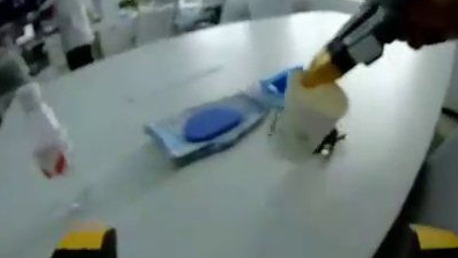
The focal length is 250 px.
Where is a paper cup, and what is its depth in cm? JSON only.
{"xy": [312, 111], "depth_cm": 22.5}
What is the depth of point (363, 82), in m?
0.576
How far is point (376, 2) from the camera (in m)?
0.208
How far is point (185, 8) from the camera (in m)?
2.886
